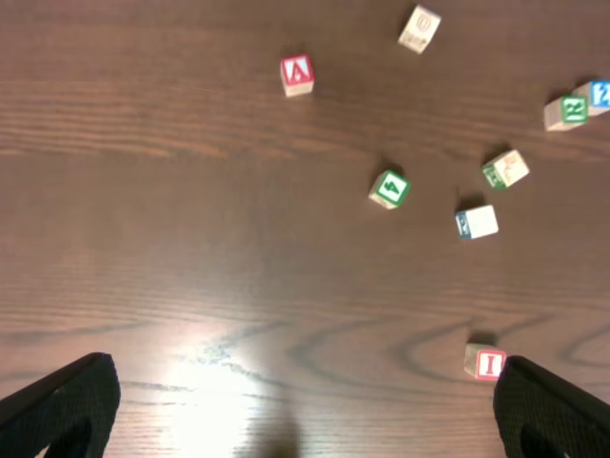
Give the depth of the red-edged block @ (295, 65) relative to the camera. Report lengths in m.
0.430 m
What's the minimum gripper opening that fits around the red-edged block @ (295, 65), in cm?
3.3 cm
